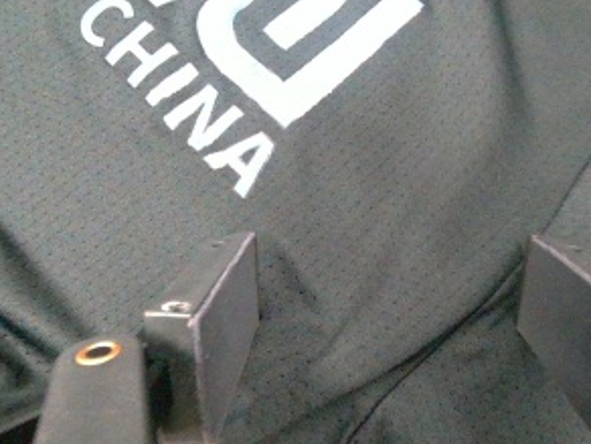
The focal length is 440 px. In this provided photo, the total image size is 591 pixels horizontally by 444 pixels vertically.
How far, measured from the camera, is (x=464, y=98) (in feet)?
0.407

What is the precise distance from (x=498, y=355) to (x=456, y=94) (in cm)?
7.6

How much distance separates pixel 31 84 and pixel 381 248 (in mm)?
113

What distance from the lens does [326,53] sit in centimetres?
13.2

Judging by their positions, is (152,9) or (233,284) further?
(152,9)

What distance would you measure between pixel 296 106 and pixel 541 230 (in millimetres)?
76

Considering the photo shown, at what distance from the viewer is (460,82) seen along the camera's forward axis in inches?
4.95

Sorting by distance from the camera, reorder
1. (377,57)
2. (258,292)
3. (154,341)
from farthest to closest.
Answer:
(377,57), (258,292), (154,341)

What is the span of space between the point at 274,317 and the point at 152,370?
50 mm

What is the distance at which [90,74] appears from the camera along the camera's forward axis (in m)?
0.138

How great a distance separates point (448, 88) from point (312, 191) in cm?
5.1

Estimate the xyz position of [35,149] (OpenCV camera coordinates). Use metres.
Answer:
(-0.072, -0.020, 0.132)

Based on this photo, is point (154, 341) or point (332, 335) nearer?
point (154, 341)

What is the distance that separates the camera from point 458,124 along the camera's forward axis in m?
0.122

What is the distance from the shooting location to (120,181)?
126 mm

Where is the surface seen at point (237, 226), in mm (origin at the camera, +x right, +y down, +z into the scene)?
(-15, 1, 119)

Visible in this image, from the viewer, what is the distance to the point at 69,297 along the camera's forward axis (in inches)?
4.64

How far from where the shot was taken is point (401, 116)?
0.124 m

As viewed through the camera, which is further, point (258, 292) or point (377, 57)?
point (377, 57)

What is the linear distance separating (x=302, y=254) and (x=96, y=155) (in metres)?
0.065

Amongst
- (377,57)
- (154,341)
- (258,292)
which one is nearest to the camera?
(154,341)

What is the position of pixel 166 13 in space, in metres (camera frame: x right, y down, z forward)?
(-0.039, -0.065, 0.142)

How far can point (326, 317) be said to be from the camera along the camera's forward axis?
10.9 cm
